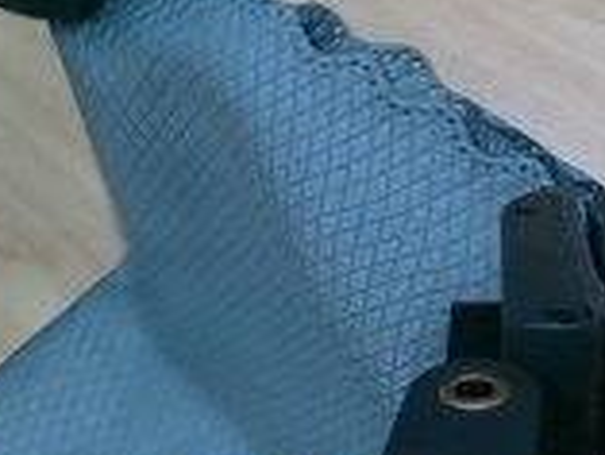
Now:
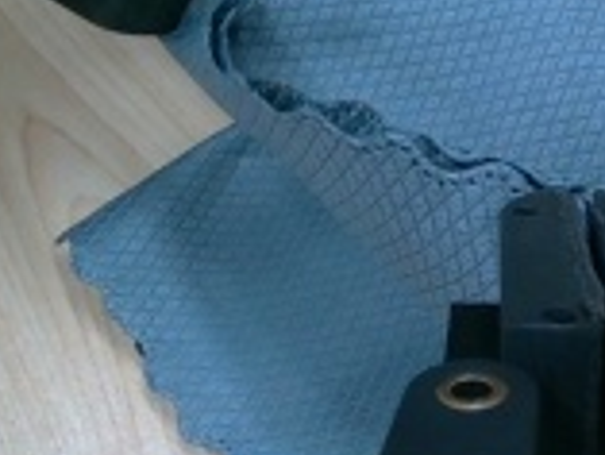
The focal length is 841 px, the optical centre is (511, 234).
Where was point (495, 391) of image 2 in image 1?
on the gripper
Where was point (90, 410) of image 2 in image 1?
out of view
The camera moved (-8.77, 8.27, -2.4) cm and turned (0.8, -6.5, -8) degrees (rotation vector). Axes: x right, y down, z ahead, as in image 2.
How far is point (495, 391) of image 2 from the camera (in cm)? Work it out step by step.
Match in image 1: it moves with the camera, so can't triangulate
Estimated depth ≈ 6.7 cm
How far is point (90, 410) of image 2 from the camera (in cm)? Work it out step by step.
Match in image 1: out of view, so can't triangulate
Estimated depth ≈ 16.0 cm
